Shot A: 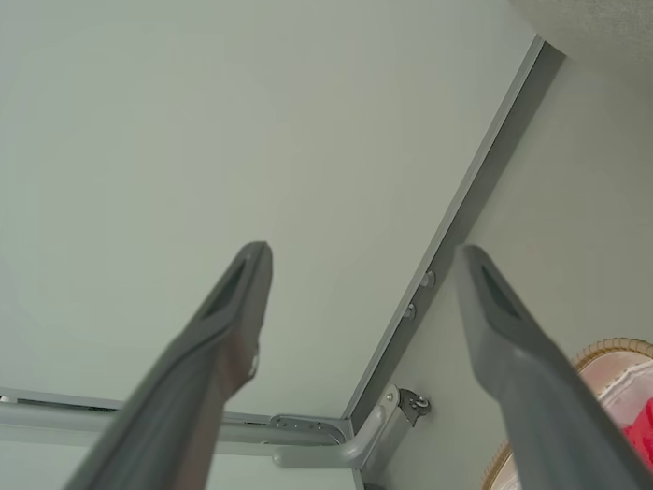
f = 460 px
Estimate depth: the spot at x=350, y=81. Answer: 65.5 centimeters
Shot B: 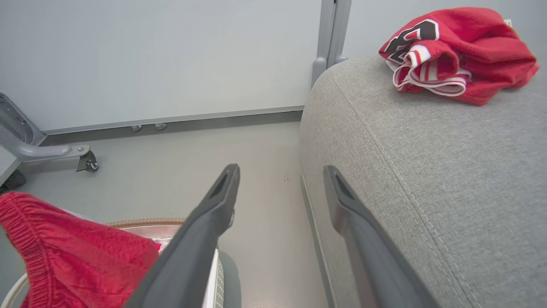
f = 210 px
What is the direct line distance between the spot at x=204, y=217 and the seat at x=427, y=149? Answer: 21.0 centimeters
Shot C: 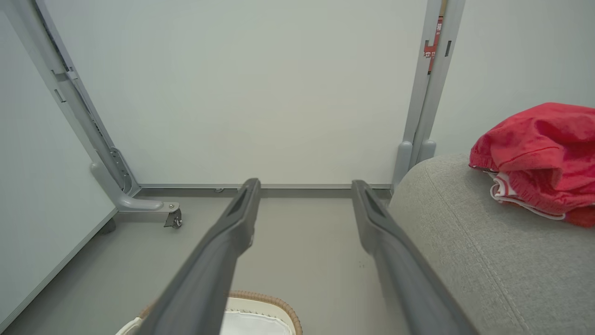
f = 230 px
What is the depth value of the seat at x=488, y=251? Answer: 24.6 centimeters
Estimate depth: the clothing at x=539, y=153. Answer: 20.7 centimeters
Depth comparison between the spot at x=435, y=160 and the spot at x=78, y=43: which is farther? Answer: The spot at x=78, y=43
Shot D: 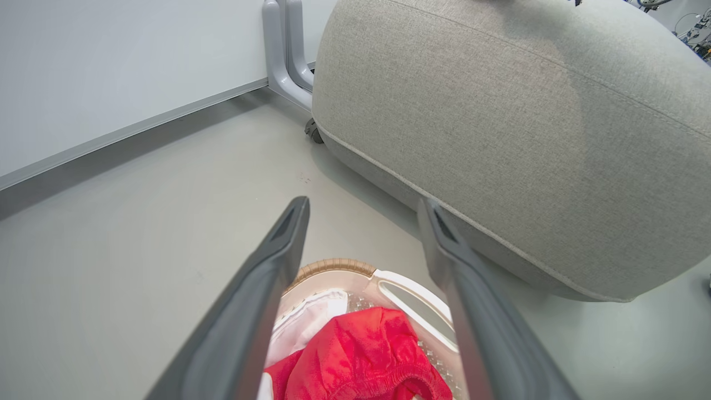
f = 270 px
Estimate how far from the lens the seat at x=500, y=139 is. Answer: 29.8 centimeters
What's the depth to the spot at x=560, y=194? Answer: 28.9 centimeters
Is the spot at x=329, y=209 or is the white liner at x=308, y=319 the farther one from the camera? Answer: The spot at x=329, y=209
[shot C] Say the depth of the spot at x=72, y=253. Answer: 58.7 centimeters
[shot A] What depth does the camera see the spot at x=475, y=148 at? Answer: 73.7 centimeters
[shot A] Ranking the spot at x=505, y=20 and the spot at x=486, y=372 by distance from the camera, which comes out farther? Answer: The spot at x=505, y=20
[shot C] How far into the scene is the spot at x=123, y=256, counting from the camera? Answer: 67.1 centimeters
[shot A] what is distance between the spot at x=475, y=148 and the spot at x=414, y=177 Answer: 11.2 centimeters
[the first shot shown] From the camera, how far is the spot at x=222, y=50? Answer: 61.2 centimeters
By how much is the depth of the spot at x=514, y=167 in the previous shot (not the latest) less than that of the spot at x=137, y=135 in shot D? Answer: 30.3 centimeters
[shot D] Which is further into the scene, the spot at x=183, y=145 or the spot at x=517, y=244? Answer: The spot at x=183, y=145
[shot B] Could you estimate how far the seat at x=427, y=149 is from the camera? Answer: 19.5 centimeters
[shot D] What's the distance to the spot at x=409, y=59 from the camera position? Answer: 31.9 centimeters
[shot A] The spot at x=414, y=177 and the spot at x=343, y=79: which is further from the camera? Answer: The spot at x=414, y=177
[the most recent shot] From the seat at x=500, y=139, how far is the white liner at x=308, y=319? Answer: 28.5 centimeters
